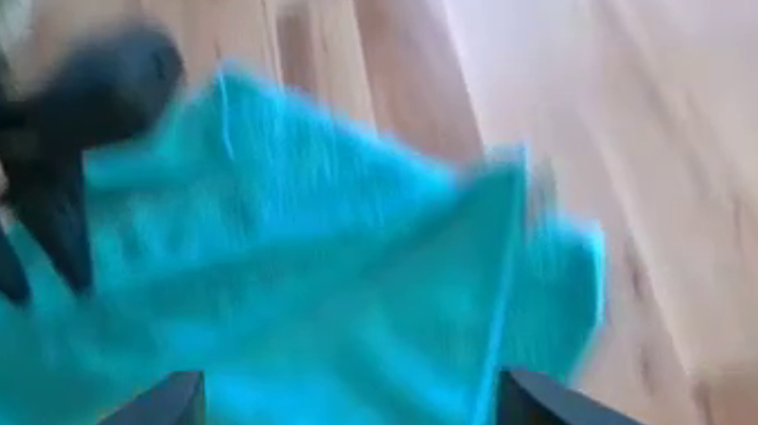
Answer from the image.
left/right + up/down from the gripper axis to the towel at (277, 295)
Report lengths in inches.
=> 0.5in to the left / 2.5in down
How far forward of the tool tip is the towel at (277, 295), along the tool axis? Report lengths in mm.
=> about 198mm
